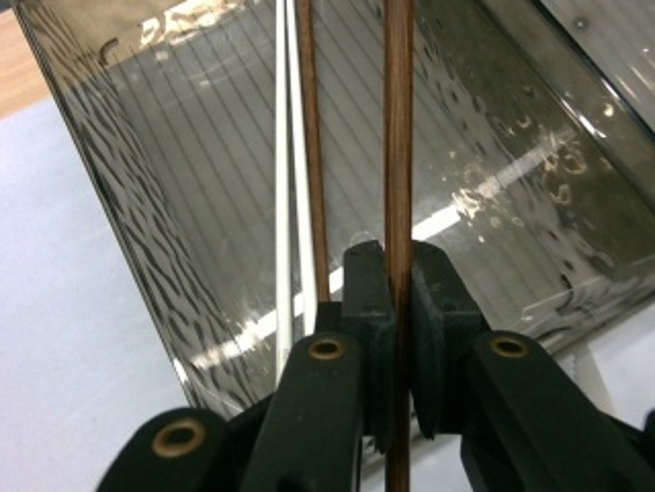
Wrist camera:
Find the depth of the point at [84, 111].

The camera is separated from the point at [84, 111] by 183 mm.

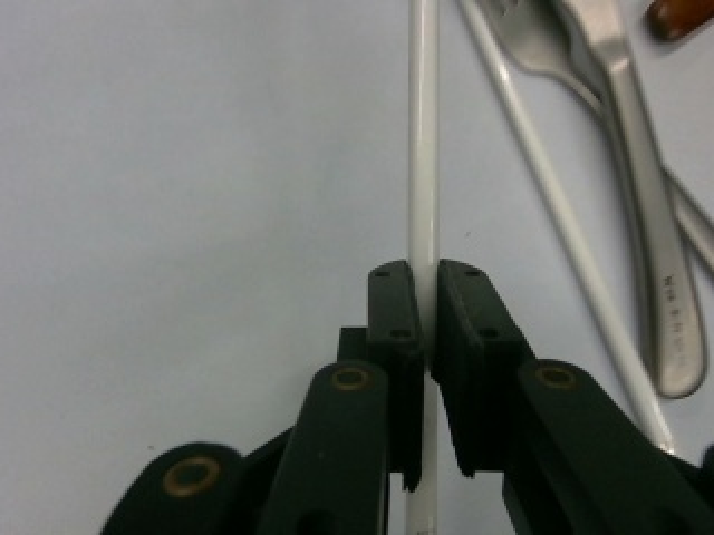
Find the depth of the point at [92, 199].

The camera is separated from the point at [92, 199] by 149 mm.

